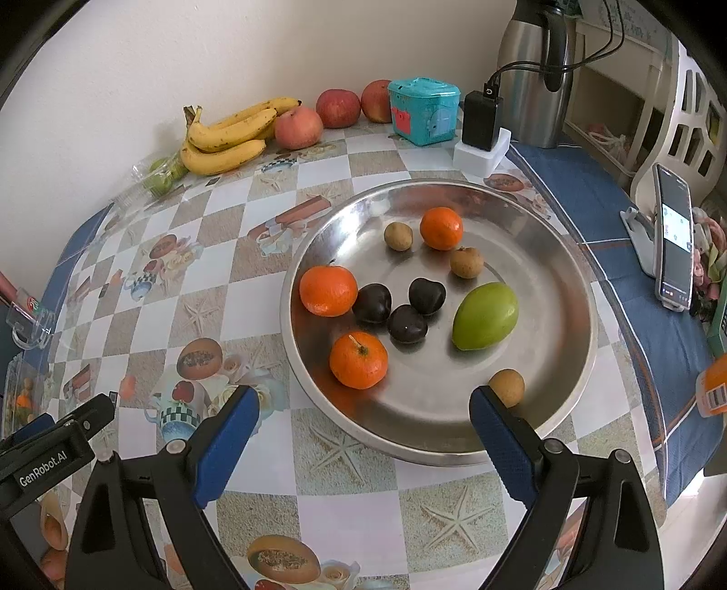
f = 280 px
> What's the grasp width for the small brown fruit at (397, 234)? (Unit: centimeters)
Looks like 2.4 centimeters.
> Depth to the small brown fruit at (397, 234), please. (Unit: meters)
Roughly 0.224 meters.
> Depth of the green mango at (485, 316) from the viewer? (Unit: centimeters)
About 16.6 centimeters.
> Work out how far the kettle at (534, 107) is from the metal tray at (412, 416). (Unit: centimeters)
It comes to 46.7 centimeters.
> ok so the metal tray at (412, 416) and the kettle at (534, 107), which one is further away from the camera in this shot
I think the kettle.
